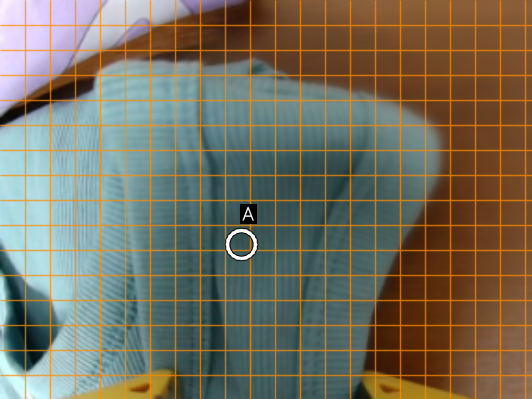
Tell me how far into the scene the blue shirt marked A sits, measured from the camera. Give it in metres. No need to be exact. 0.07 meters
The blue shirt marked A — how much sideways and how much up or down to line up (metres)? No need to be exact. 0.01 meters left, then 0.04 meters up
